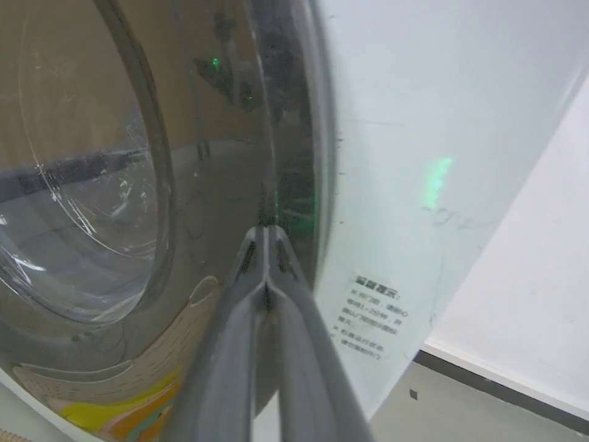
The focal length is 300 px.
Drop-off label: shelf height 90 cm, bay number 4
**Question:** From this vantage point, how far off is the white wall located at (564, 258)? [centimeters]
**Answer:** 59.3

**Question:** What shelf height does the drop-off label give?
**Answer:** 90 cm

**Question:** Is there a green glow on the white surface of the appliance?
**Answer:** Yes, a green glow shows on the white surface.

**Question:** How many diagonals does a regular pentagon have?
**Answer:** A regular pentagon has five diagonals.

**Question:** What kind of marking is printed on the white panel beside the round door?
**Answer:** Dark Chinese text

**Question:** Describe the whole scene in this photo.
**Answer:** A grey two-fingered gripper points towards the round, glossy door of a white appliance that looks like a front-loading washing machine. The door reflects the surroundings, including a green light. A pale wall and a grey floor are visible on the right.

